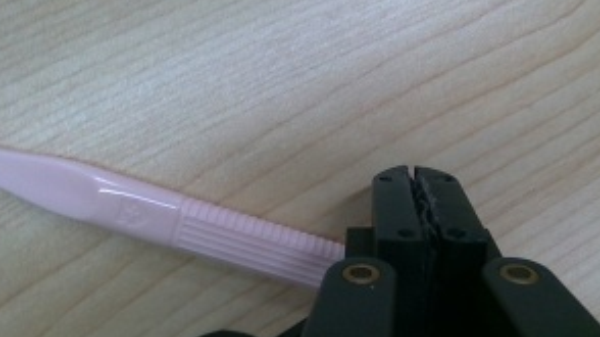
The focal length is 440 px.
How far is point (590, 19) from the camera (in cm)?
11.9
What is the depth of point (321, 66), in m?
0.11
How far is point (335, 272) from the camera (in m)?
0.07
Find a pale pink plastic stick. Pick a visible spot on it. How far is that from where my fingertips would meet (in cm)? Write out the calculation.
Where the fingertips would meet: at (407, 206), depth ≈ 11.2 cm
Pale pink plastic stick: at (105, 199), depth ≈ 9.9 cm
Forward = object depth - fingertip depth = 9.9 - 11.2 = -1.3 cm
Right of the fingertips ≈ -6.9 cm
Down from the fingertips ≈ -0.2 cm
Total distance = √(forward² + right² + down²) = √((-1.3)² + (-6.9)² + (-0.2)²) = 7.0 cm
